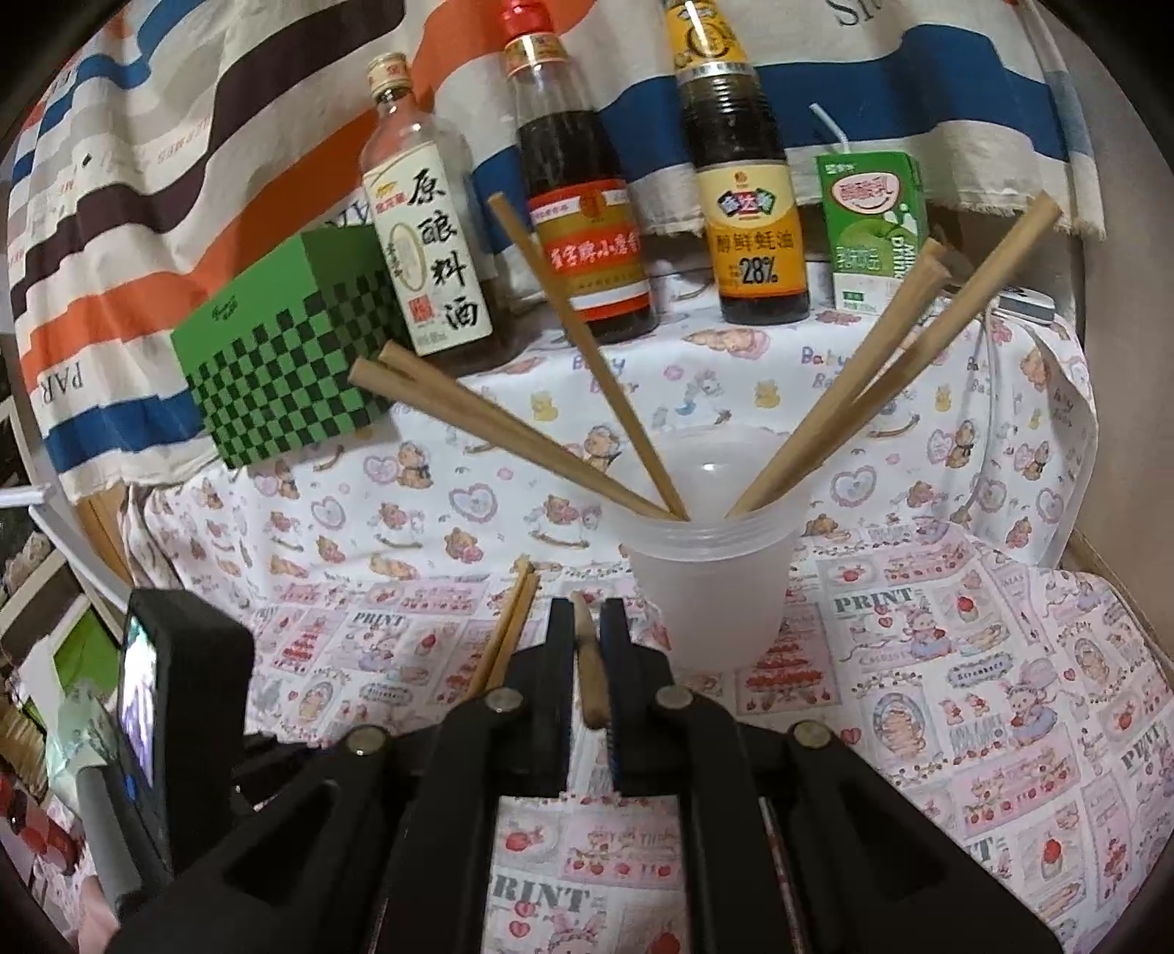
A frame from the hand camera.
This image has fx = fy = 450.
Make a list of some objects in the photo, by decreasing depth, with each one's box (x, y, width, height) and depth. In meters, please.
green checkered box: [172, 226, 235, 241]; 0.234 m
clear glass bottle: [360, 53, 161, 323]; 0.227 m
dark sauce bottle: [503, 0, 155, 343]; 0.220 m
dark sauce bottle: [665, 0, 144, 325]; 0.200 m
green drink carton: [817, 151, 110, 165]; 0.184 m
translucent plastic cup: [605, 424, 204, 247]; 0.179 m

